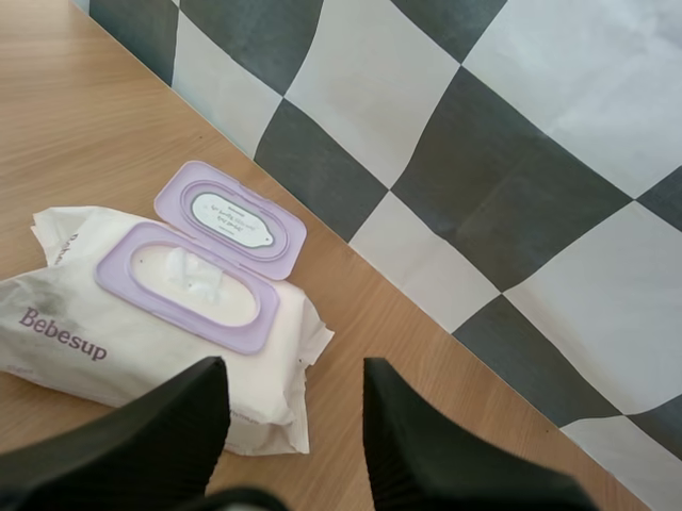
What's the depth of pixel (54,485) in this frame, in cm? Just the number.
5.4
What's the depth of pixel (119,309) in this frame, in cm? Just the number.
23.5
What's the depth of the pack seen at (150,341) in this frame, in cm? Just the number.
23.6
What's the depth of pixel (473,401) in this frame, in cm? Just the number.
42.1
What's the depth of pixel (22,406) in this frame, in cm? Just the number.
25.1
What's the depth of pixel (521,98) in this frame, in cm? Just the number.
29.3
